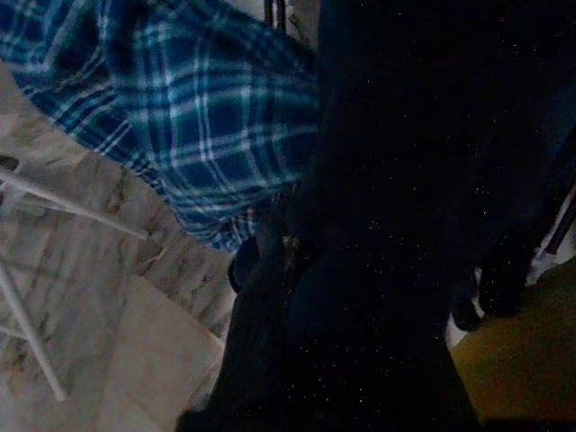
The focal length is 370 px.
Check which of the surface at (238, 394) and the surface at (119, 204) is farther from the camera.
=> surface at (119, 204)
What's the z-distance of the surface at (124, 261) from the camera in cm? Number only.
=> 93.1
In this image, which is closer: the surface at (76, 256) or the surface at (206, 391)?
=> surface at (206, 391)
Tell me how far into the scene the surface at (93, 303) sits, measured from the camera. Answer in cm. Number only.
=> 89.0
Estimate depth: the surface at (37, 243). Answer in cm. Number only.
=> 100.0
